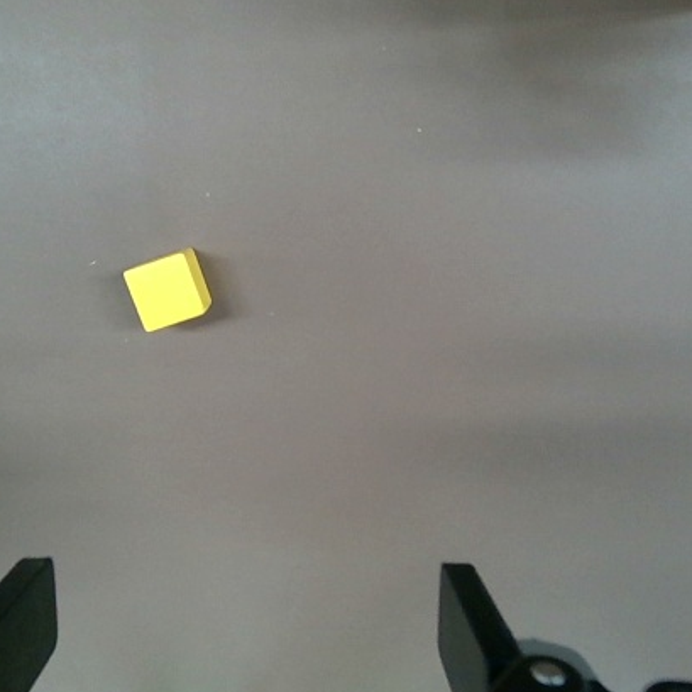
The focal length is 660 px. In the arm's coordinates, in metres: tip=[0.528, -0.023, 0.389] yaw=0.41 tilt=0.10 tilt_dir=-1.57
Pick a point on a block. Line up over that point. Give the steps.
Block: at (170, 295)
Going straight down, the gripper lands at: (297, 317)
Gap right in the image ≈ -0.094 m
Gap up in the image ≈ 0.027 m
Image right, in the arm's axes = (cos(yaw), sin(yaw)) = (cos(0.41), sin(0.41)) = (0.917, 0.399)
Image up, in the arm's axes = (-sin(yaw), cos(yaw)) = (-0.399, 0.917)
Move = gap right × image right + gap up × image up = -0.094 × (0.917, 0.399) + 0.027 × (-0.399, 0.917) = (-0.097, -0.013) m
Goal = tip + move = (0.528, -0.023) + (-0.097, -0.013) = (0.431, -0.036) m
Distance to move = √((-0.097)² + (-0.013)²) = 0.098 m
Lined up before moving (within 0.02 m)? 0.098 ≥ 0.02, so no
